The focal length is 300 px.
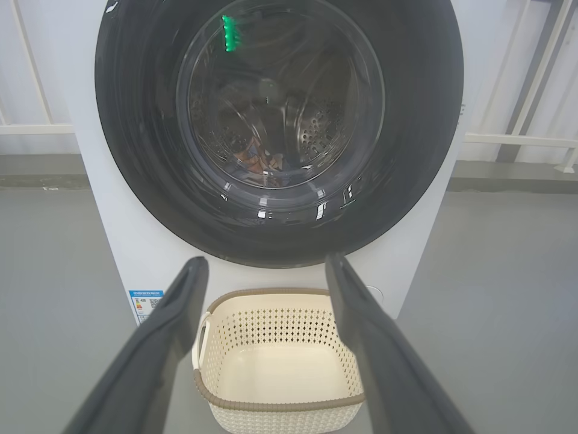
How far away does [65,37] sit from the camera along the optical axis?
330 millimetres

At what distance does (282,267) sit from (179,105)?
30.5 centimetres

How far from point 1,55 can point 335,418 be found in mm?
1498

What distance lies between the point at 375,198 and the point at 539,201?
133.5 centimetres

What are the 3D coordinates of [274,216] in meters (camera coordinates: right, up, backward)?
(-0.024, 0.000, -0.485)

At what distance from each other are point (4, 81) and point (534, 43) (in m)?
2.134

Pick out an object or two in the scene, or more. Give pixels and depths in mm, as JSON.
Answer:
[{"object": "cream basket", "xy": [281, 410], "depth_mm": 377}, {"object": "white washing machine", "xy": [96, 181], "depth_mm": 433}]

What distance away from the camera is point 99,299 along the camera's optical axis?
2.248ft

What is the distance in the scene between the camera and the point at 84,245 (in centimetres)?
84.6

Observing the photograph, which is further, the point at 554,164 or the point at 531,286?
the point at 554,164

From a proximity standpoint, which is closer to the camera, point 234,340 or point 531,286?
point 234,340

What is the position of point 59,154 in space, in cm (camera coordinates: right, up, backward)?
(-98.0, 26.6, -118.0)

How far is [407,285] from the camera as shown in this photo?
620 millimetres

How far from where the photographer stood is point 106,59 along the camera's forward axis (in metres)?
0.324

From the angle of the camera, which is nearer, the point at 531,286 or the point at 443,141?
the point at 443,141

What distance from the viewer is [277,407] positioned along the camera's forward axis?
0.378 meters

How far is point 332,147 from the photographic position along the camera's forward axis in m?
0.475

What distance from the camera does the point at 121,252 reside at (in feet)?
1.649
